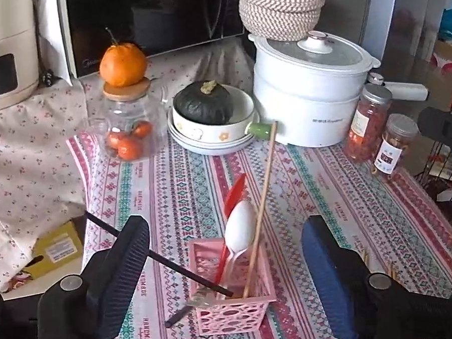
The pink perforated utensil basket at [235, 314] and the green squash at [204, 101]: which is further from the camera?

the green squash

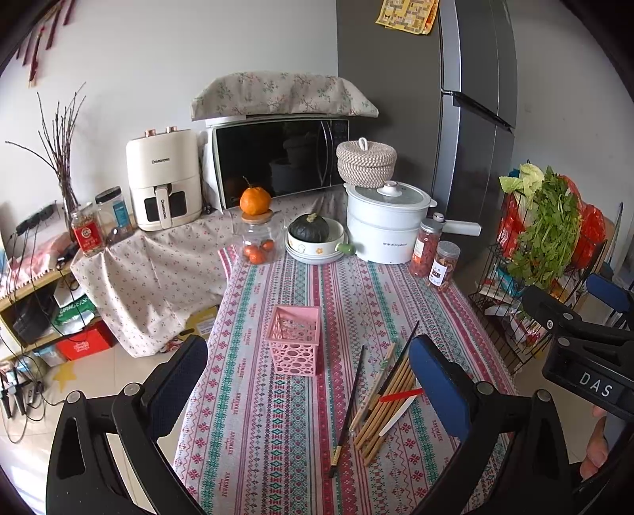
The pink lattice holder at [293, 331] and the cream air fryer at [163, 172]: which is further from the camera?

the cream air fryer

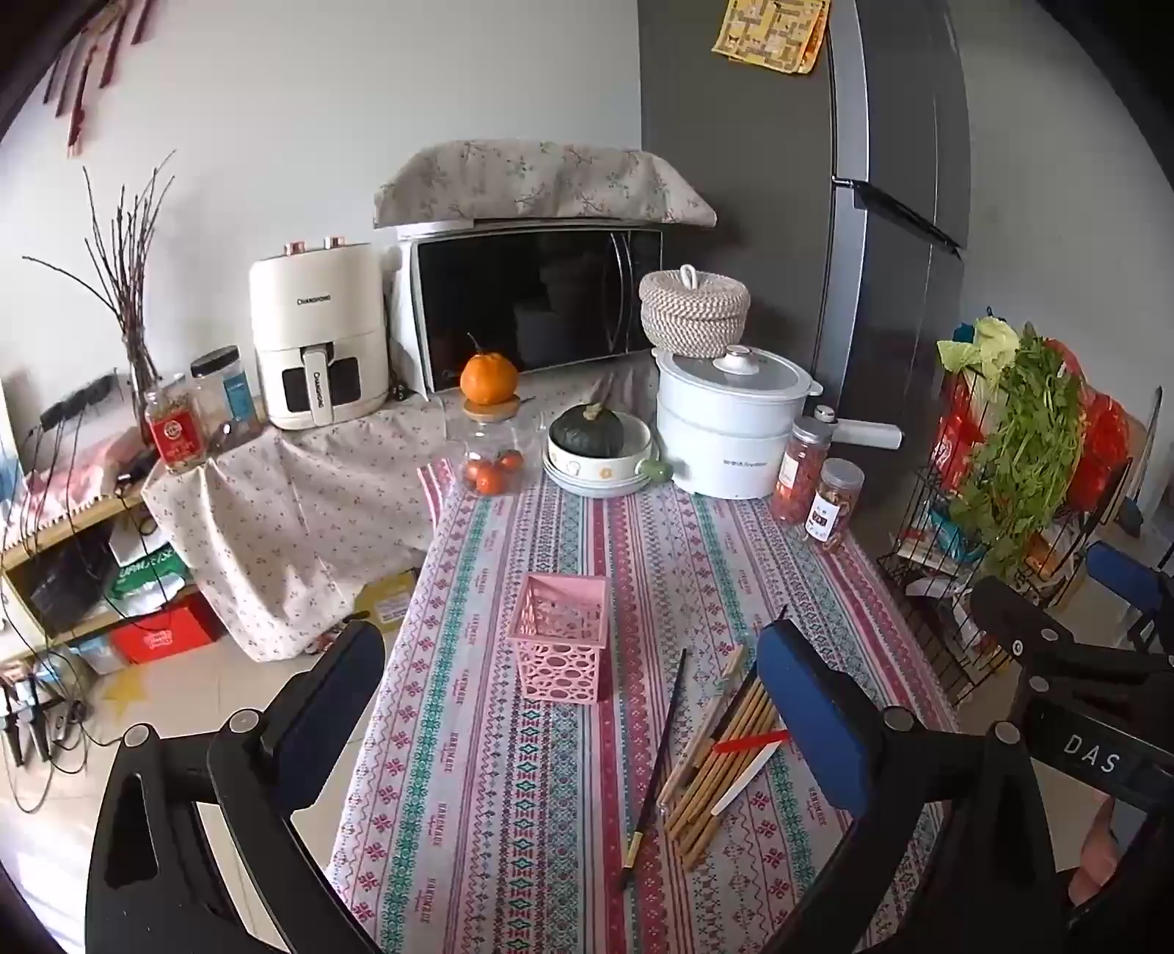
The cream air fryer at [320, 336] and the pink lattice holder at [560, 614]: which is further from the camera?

the cream air fryer

